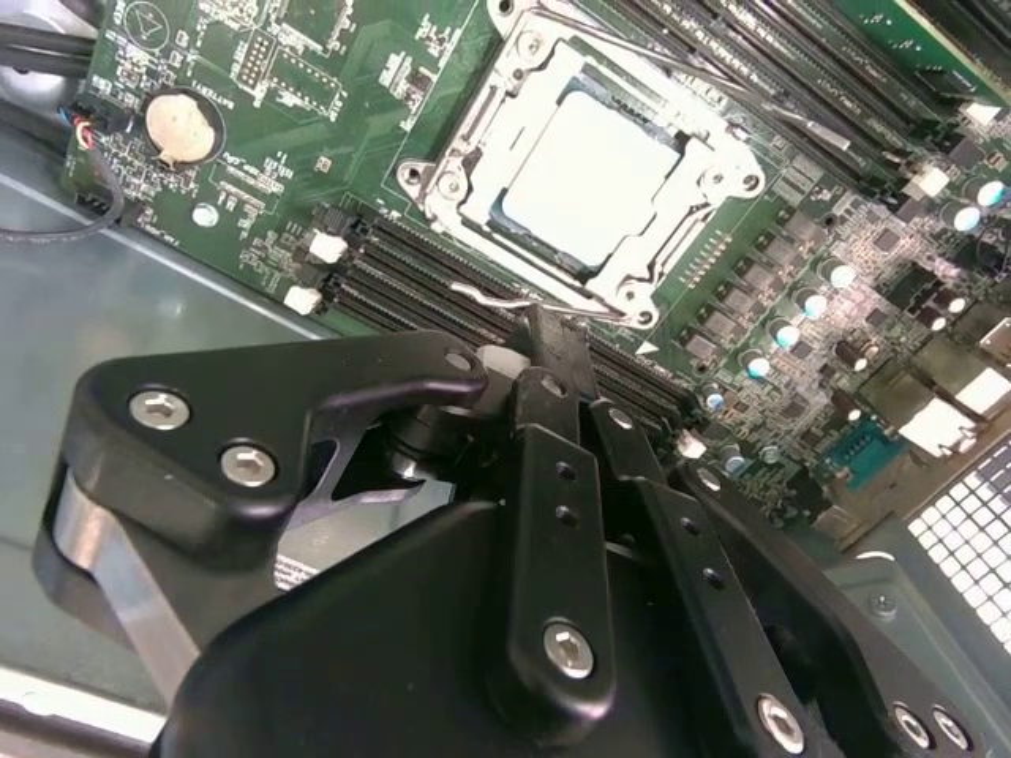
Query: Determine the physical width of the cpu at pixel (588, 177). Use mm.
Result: I'd estimate 44 mm.
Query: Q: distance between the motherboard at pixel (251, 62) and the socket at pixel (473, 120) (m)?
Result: I'd say 0.068 m.
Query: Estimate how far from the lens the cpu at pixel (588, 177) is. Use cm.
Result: Depth: 19.5 cm.
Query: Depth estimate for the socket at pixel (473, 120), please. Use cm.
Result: Its depth is about 19.0 cm.
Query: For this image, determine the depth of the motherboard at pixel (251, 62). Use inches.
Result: It's roughly 7.3 in from the lens.
